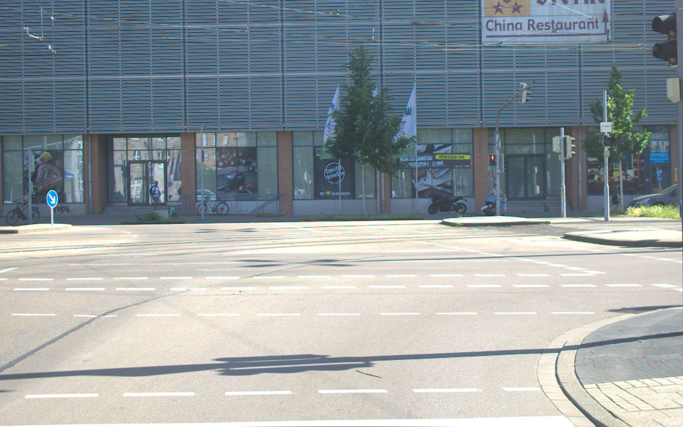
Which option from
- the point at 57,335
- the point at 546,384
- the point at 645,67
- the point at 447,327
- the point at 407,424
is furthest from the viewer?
the point at 645,67

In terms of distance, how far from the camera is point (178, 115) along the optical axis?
66749 millimetres

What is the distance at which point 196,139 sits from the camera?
220 feet

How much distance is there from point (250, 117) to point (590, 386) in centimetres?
5778

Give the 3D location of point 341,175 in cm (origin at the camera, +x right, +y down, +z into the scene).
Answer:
(13, -182, 6688)

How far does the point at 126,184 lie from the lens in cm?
6951

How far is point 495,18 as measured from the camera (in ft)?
216

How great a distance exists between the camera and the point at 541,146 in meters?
68.7

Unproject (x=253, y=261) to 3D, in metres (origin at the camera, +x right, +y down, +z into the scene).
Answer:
(-1.56, 0.95, 22.29)

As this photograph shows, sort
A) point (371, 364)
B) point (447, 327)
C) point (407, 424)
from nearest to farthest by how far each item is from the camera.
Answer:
point (407, 424), point (371, 364), point (447, 327)

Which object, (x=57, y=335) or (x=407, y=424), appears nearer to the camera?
(x=407, y=424)

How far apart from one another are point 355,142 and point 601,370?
1875 inches

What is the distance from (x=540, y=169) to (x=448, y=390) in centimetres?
6025

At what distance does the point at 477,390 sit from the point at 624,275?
1087 centimetres

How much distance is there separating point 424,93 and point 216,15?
483 inches

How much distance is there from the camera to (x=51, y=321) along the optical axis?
43.5 feet

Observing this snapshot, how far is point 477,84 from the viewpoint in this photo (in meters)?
66.0

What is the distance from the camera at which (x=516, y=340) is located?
12194mm

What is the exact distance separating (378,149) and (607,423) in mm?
50041

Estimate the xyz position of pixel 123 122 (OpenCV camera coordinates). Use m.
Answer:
(-11.81, -4.71, 66.81)

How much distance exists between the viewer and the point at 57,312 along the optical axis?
14128 mm

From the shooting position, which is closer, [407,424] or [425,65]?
[407,424]

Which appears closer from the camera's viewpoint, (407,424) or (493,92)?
(407,424)
